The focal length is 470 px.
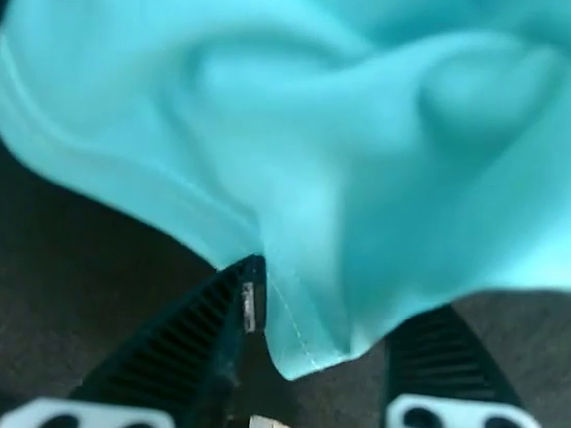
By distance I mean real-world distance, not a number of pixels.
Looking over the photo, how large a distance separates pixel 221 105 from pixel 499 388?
0.265 ft

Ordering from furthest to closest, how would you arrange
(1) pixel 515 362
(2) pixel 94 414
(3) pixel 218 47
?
(1) pixel 515 362 → (3) pixel 218 47 → (2) pixel 94 414

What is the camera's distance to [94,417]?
74mm

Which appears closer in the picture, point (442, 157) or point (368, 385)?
point (442, 157)

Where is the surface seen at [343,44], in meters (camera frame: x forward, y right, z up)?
(0.102, 0.013, 0.037)

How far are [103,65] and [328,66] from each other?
0.050m

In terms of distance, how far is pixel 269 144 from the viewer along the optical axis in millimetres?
115

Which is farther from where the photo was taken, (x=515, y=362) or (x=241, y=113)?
(x=515, y=362)

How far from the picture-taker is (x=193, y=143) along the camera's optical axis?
0.116 meters

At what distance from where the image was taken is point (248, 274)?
0.402 ft

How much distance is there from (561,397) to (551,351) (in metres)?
0.031

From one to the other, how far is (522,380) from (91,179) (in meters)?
0.161

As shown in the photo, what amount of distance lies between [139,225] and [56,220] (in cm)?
2.4

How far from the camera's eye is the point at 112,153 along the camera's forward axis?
0.390 feet

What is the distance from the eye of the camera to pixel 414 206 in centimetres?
12.2

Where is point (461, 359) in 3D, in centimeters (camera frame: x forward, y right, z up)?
(9.0, 3.4, -2.8)

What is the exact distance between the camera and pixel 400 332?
0.099m

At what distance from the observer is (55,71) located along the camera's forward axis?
105mm

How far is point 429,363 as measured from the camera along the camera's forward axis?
0.090 metres

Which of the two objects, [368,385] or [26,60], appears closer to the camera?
[26,60]

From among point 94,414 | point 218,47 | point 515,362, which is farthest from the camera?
point 515,362

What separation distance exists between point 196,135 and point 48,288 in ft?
0.260

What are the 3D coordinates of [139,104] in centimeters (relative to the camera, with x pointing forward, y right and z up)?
(11.1, -3.4, 2.6)
